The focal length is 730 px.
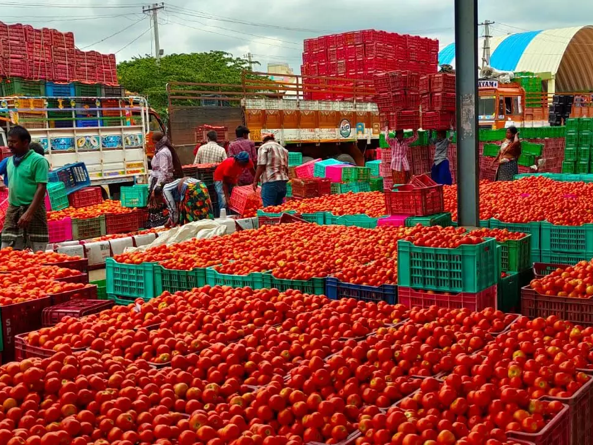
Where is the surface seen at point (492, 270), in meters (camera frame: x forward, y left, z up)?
(5.86, -1.60, -0.39)

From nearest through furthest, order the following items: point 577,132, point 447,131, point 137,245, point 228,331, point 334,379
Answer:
point 334,379, point 228,331, point 137,245, point 447,131, point 577,132

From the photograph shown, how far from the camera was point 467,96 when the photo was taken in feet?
26.7

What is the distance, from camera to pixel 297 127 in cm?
2282

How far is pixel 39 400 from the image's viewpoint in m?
3.35

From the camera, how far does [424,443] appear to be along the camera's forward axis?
2.83 metres

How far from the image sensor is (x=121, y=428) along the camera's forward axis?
307 centimetres

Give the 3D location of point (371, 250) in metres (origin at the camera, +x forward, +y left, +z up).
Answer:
(6.86, -0.71, -0.26)

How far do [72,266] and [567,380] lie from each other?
4.91m

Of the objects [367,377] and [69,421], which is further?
[367,377]

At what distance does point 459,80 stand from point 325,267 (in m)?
3.08

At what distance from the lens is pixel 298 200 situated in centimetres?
1303

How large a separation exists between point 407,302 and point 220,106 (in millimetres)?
17314

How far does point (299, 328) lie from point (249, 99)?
17342 millimetres

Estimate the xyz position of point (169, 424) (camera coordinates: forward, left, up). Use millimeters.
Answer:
(3107, 537, -852)

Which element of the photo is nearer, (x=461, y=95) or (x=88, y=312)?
(x=88, y=312)

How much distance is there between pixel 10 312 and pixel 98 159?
11.6 m

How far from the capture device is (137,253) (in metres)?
7.18

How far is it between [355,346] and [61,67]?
22328mm

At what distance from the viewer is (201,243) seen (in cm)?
767

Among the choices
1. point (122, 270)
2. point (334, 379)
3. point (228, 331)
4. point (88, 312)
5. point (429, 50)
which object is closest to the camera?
point (334, 379)

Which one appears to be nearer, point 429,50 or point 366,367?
point 366,367

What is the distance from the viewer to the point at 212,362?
384 centimetres
